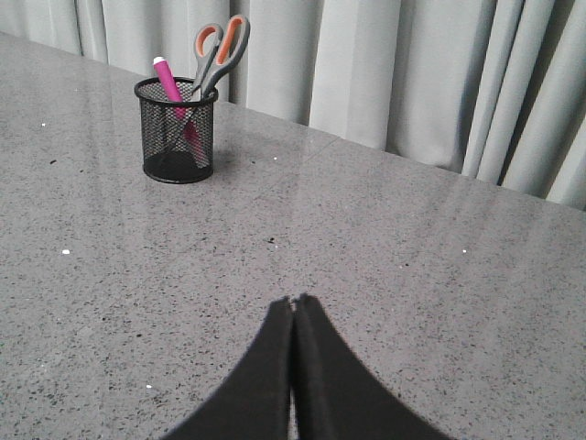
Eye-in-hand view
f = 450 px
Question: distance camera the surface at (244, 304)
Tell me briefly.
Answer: It's about 36.2 centimeters away.

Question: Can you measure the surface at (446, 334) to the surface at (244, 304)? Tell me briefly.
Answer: I get 16.4 centimeters.

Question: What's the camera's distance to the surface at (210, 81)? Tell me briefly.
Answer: About 50.6 centimeters.

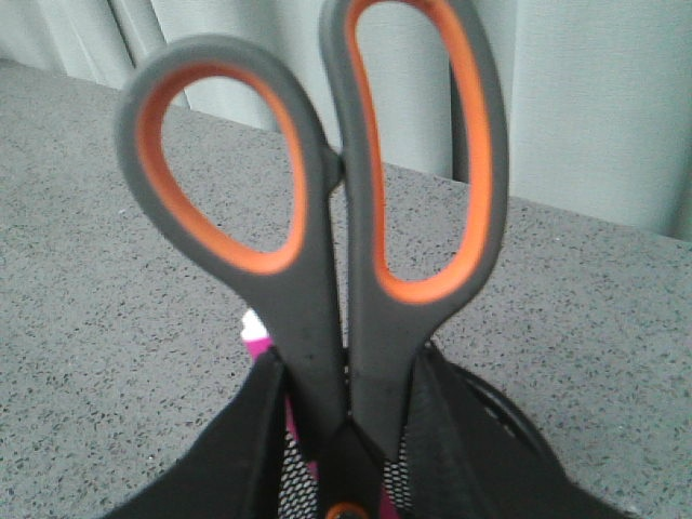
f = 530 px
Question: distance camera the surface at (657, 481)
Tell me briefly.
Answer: It's about 20.0 centimeters away.

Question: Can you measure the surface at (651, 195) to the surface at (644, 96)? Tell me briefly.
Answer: I get 6.3 centimeters.

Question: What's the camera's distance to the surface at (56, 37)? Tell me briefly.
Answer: About 57.5 centimeters.

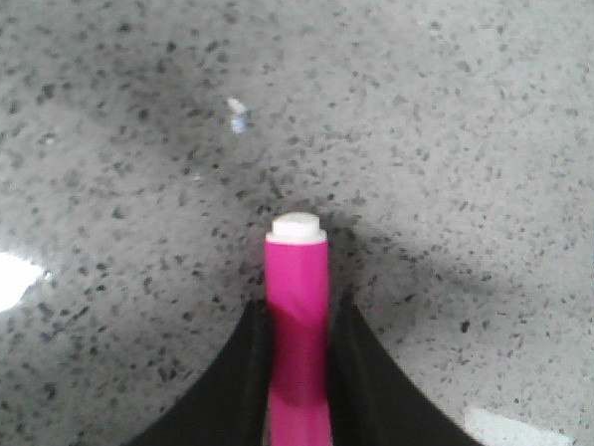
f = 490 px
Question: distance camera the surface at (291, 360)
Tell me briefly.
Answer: It's about 10.3 centimeters away.

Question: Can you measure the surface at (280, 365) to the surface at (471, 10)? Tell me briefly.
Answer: I get 9.6 centimeters.

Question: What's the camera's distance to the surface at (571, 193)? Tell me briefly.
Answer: About 13.8 centimeters.

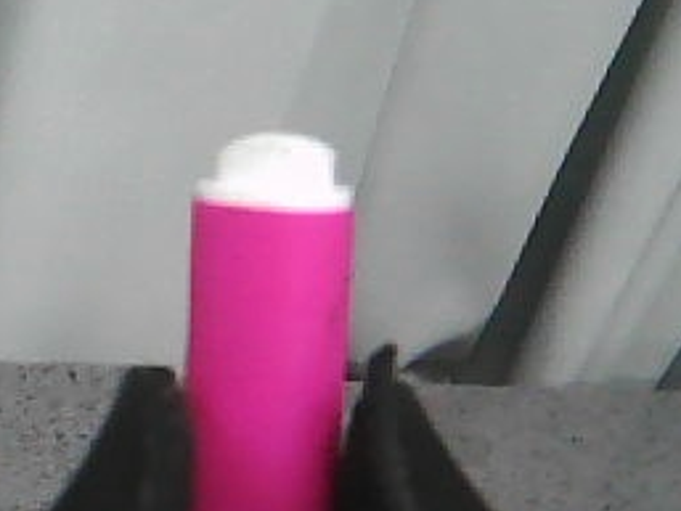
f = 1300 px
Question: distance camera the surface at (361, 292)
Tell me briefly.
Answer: It's about 51.0 centimeters away.

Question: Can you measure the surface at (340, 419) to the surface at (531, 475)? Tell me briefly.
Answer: I get 37.3 centimeters.

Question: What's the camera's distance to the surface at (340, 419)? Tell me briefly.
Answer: About 11.0 centimeters.

